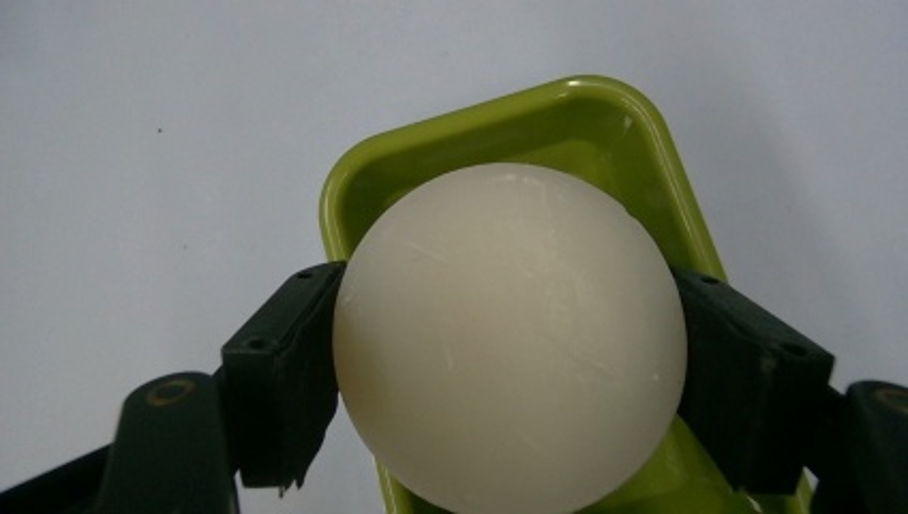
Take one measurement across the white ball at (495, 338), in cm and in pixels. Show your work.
Actual span ≈ 6.1 cm
Opposite edges: (335, 338), (684, 338)
Span in pixels = 684 - 335 = 349 px
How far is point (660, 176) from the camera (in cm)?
11.4
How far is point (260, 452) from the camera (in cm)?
6.9
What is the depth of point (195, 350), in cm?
15.4
